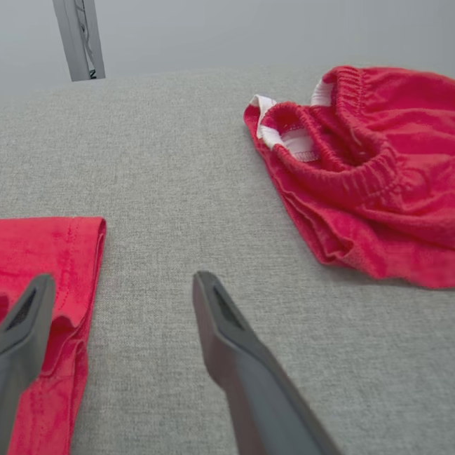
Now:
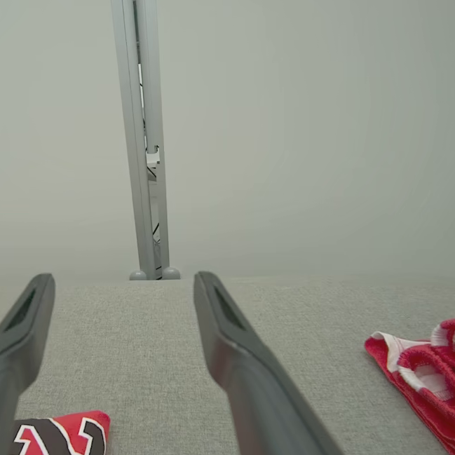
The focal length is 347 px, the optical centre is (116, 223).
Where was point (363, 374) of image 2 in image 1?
[232, 145]
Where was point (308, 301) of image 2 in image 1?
[211, 86]
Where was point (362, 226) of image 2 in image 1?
[323, 19]
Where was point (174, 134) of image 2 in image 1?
out of view
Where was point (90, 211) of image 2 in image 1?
[10, 18]
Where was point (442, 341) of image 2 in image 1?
[323, 99]
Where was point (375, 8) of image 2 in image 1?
out of view
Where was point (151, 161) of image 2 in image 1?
out of view
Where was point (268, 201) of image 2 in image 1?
out of view
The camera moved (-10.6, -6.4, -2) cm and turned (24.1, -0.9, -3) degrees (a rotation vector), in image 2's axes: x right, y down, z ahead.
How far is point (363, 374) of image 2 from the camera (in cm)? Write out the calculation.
Match in image 1: (232, 145)
Lens distortion: too large to triangulate
Depth ≈ 26.3 cm
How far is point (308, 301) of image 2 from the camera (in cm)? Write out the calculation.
Match in image 1: (211, 86)
Lens distortion: small
With the camera's turn undone = (211, 86) rotated by (-24.1, 0.9, 3) degrees = (213, 243)
Parallax in x = 213 − 308 = -95 px
Pixels from centre = 213 − 116 = 97 px
Depth = (focal length × move right − pixels from centre × move ahead) ÷ parallax = (347 × (-10.6) − 97 × (-2)) ÷ (-95) = (-3678.2 − (-194)) ÷ (-95) = -3484.2 ÷ (-95) = 36.7 cm
